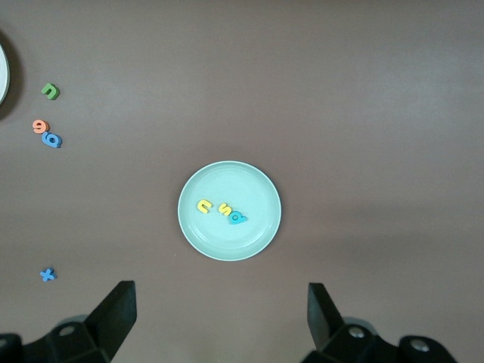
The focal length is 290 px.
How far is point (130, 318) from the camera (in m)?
0.141
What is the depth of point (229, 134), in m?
0.566
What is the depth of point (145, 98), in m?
0.557
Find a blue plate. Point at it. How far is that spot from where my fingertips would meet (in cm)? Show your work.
Where the fingertips would meet: at (224, 289), depth ≈ 16.4 cm
Blue plate: at (237, 184), depth ≈ 57.5 cm
Ahead = object depth - fingertip depth = 57.5 - 16.4 = 41.1 cm
Right of the fingertips ≈ -0.1 cm
Down from the fingertips ≈ -5.5 cm
Distance = sqrt(ahead^2 + right^2 + down^2) = sqrt(41.1^2 + (-0.1)^2 + (-5.5)^2) = 41.5 cm
